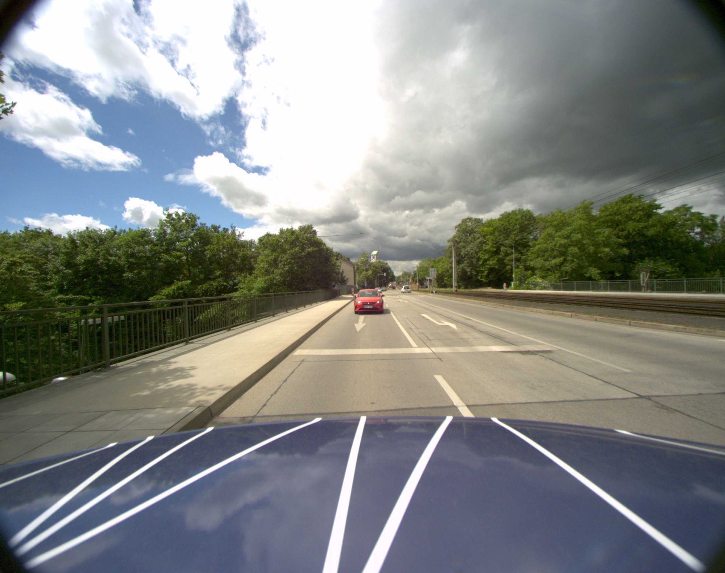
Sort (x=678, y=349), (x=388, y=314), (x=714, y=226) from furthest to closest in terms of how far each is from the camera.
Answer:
(x=714, y=226) → (x=388, y=314) → (x=678, y=349)

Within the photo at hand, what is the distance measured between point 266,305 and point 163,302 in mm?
22968

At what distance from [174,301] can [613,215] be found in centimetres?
6939

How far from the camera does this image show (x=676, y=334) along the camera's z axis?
7302 millimetres

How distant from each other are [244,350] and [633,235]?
5441cm

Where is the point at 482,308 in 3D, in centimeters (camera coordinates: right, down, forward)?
(800, 131, 1718)

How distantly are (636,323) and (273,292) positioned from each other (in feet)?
86.1

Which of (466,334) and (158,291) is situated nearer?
(466,334)

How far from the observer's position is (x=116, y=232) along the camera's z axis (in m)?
32.0

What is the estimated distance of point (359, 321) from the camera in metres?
12.6

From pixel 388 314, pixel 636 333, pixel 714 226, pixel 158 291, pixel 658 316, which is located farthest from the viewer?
pixel 714 226

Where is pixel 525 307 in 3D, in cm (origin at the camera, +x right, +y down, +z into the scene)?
(968, 109, 1529)

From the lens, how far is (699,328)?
7.43 meters

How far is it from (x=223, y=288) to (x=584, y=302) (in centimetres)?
3736

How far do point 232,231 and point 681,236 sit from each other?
2554 inches

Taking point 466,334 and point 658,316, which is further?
point 658,316

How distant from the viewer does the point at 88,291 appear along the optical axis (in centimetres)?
2765

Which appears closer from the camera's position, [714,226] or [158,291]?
[158,291]

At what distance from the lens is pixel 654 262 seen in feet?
116

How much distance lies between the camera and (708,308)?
36.0 ft

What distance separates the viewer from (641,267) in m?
31.0

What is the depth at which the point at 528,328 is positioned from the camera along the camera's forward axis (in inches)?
376

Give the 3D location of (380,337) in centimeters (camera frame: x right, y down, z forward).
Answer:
(56, 166, 874)
